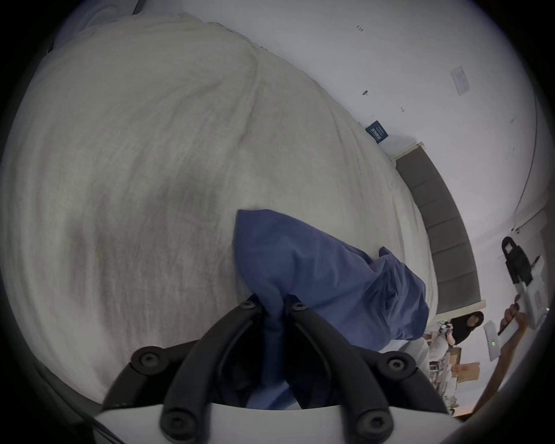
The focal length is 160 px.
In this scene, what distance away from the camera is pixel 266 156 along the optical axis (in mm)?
165

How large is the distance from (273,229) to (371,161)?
0.528m

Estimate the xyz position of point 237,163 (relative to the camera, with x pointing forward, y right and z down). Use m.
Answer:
(0.140, -0.036, -0.054)

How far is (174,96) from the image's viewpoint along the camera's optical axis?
0.117 metres

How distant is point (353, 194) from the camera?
0.273 metres

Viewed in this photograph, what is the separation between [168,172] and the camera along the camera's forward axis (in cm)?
9.9

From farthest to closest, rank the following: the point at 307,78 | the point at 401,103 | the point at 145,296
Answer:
the point at 401,103 > the point at 307,78 > the point at 145,296

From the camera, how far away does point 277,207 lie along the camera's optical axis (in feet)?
0.494

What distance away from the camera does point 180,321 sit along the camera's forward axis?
0.246 feet

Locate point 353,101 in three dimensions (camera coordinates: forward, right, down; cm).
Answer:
(79.6, 48.6, -78.5)

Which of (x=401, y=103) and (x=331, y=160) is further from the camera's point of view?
(x=401, y=103)

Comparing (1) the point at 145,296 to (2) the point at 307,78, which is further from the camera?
(2) the point at 307,78

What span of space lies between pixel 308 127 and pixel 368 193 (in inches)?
7.58

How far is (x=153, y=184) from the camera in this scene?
0.297ft

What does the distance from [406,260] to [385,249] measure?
0.240 m

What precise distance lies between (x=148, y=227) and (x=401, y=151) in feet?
5.069

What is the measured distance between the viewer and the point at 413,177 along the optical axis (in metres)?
0.863

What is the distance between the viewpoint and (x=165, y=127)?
104mm

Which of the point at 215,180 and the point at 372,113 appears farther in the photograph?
the point at 372,113

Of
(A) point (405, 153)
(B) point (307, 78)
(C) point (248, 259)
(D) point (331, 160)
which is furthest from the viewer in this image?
(A) point (405, 153)

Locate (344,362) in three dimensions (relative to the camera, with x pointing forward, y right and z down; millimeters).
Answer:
(42, 24, 50)

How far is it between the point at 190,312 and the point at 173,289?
0.017 meters

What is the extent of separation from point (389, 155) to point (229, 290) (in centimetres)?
150.3
